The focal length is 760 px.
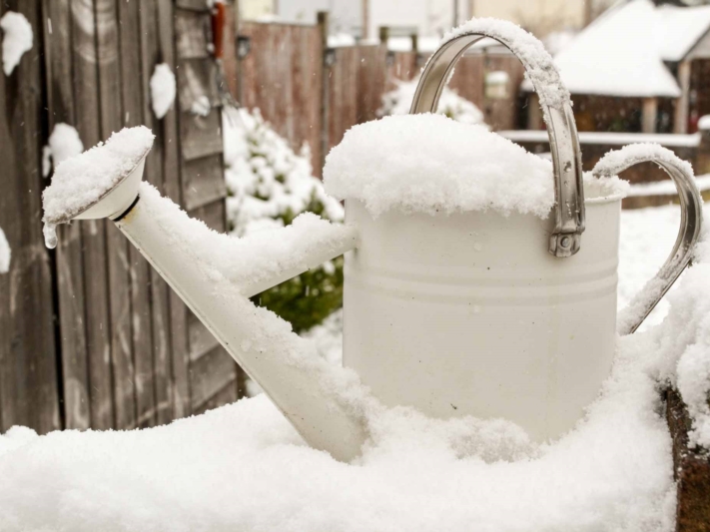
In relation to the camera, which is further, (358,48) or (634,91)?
(634,91)

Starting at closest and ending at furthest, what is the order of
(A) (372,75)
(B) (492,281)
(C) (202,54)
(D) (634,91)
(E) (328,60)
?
(B) (492,281), (C) (202,54), (E) (328,60), (A) (372,75), (D) (634,91)

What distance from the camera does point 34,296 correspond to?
1.98m

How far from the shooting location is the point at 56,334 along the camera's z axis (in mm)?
2078

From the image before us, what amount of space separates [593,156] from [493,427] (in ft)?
29.8

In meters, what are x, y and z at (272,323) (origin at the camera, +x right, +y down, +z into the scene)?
(-0.09, 0.06, 0.80)

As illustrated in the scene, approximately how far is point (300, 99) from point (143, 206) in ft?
21.6

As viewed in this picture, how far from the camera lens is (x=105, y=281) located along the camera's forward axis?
2271mm

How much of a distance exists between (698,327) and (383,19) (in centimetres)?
1625

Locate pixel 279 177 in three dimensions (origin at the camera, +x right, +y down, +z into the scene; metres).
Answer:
(-0.44, -0.52, 4.43)

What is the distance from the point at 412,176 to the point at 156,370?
2039mm

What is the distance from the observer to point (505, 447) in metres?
0.80

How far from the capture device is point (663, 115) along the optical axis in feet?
37.2

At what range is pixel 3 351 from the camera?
6.15ft

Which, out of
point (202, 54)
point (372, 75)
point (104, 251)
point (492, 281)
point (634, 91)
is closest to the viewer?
point (492, 281)

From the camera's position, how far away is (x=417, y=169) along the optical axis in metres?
0.77

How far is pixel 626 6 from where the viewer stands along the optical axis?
12.6 metres

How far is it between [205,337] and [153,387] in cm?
40

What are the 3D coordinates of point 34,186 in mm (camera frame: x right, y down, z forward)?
(-812, -202, 1936)

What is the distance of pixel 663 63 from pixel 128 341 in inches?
421

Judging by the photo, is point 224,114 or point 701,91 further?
point 701,91

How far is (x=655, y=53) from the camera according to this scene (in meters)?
11.2

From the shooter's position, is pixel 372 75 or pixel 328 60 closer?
pixel 328 60
